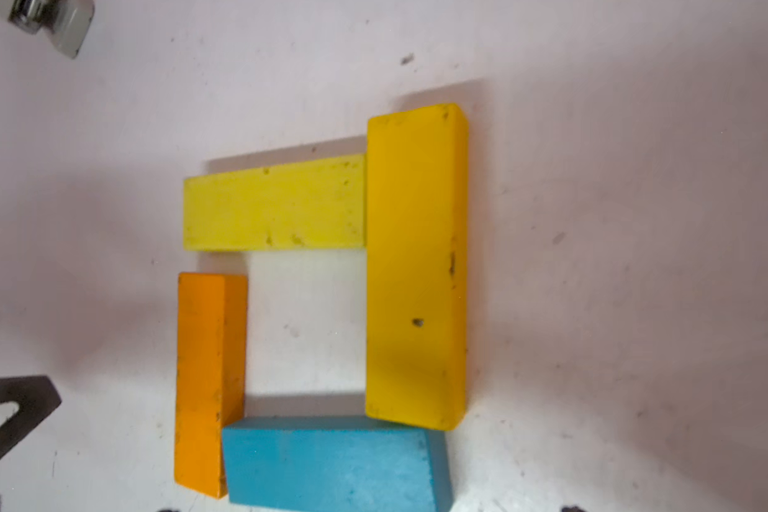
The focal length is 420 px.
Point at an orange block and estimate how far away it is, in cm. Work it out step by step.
Location: (210, 382)
Opposite edges: (208, 494), (213, 274)
Apparent size = √((213 − 208)² + (494 − 274)²) = 220 px
Real size ≈ 8.8 cm
Distance from the camera = focal length × real size / apparent size = 420 × 8.8 / 220 = 16.8 cm
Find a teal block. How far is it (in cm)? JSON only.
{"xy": [359, 468], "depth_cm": 14.3}
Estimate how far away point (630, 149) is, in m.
0.117
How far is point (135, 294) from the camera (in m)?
0.221
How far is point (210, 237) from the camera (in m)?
0.175
